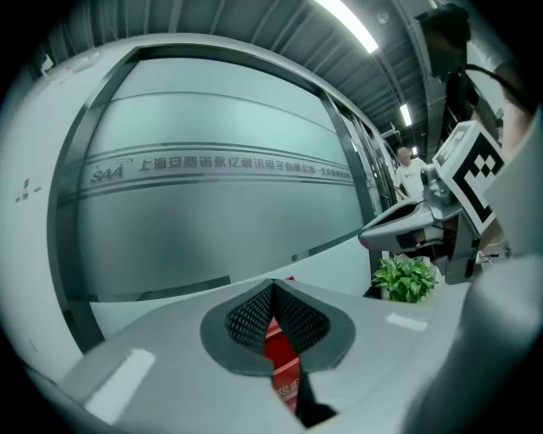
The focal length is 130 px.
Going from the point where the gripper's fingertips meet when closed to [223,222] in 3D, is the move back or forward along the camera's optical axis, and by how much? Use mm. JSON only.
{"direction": "forward", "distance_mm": 401}

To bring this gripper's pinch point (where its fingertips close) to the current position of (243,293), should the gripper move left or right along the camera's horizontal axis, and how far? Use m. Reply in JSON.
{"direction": "left", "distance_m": 0.027}

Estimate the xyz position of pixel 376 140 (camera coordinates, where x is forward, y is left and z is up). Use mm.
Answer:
(1952, -2148, 1547)

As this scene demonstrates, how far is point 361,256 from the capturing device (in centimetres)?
97.7

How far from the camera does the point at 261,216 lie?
0.597m

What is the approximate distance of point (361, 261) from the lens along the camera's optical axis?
965 mm

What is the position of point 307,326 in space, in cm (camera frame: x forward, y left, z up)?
(6.3, -2.3, -6.9)

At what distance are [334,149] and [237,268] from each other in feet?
4.121

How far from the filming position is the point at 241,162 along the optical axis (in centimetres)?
59.4

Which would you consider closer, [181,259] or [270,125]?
[181,259]

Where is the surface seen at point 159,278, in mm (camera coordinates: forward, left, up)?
(359, 412, -234)

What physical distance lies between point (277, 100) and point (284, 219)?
96.4 centimetres

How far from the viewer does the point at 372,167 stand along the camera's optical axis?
1.526 meters

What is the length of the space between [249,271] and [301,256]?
295 millimetres

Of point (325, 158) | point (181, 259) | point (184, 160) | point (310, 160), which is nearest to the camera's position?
point (181, 259)

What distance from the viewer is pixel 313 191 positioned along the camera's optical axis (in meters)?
0.799

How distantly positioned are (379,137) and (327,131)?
2.845 meters

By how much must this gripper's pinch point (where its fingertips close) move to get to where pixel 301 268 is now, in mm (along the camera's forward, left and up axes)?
(544, -157, -231)

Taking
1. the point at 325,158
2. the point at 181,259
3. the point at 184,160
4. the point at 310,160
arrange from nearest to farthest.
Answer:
the point at 181,259 < the point at 184,160 < the point at 310,160 < the point at 325,158

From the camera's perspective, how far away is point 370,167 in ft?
4.954

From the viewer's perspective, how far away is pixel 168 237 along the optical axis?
1.319ft

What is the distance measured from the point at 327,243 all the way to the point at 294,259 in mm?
287

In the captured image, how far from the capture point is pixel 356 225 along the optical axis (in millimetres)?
1010

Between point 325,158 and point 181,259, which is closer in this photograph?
point 181,259

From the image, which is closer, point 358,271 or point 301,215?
point 301,215

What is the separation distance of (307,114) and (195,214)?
1246 mm

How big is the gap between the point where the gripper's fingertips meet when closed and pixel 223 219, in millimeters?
454
